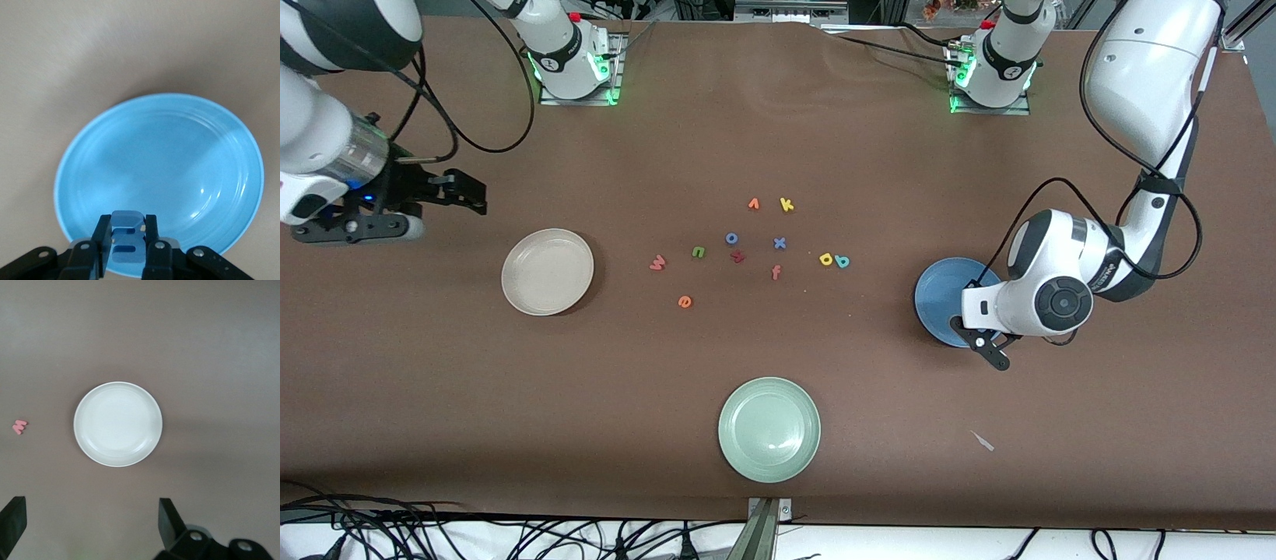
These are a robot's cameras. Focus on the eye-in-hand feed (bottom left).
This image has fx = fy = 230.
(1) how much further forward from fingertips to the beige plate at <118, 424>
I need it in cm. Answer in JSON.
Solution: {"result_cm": 36.8}
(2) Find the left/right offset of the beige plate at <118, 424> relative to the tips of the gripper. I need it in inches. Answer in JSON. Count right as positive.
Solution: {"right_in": 1.4}
